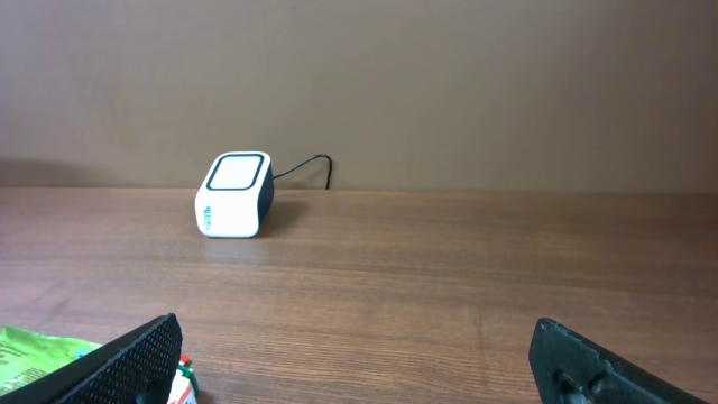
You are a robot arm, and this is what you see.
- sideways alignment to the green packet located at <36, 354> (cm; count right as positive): -26.5
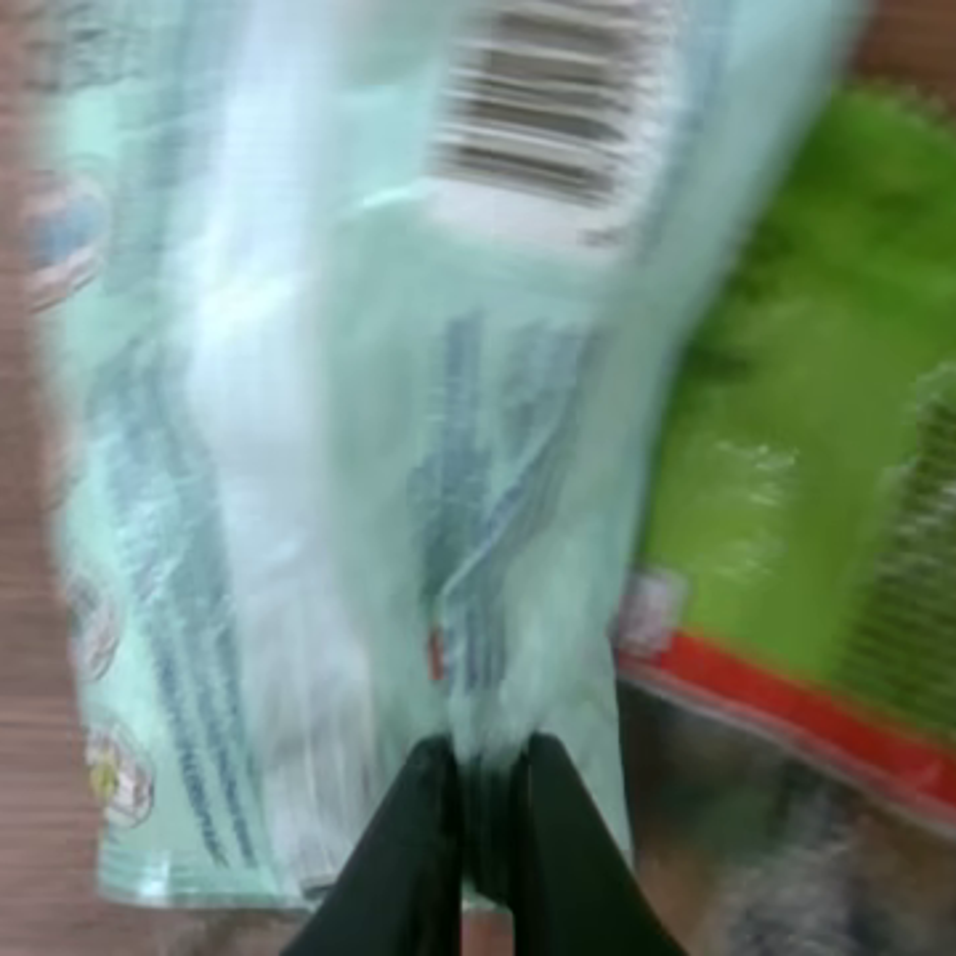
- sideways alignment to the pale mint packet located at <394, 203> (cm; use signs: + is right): -1.1
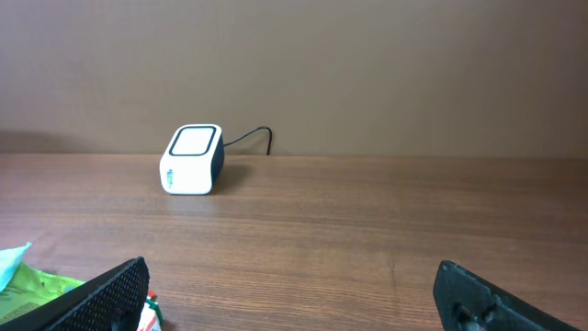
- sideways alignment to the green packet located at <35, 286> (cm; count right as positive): -26.6
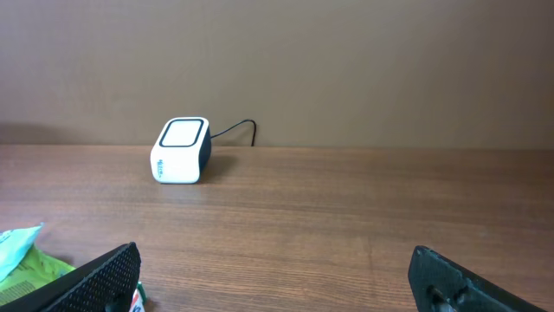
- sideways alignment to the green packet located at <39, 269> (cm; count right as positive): -26.0
